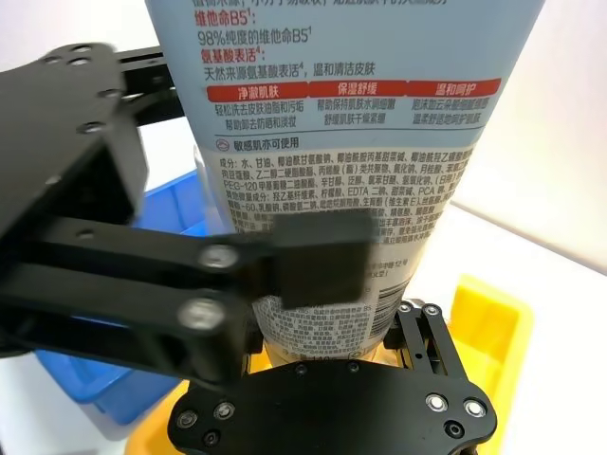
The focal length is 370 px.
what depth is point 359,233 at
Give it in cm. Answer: 8.0
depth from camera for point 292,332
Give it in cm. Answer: 12.2
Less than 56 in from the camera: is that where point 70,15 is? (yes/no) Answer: Yes.
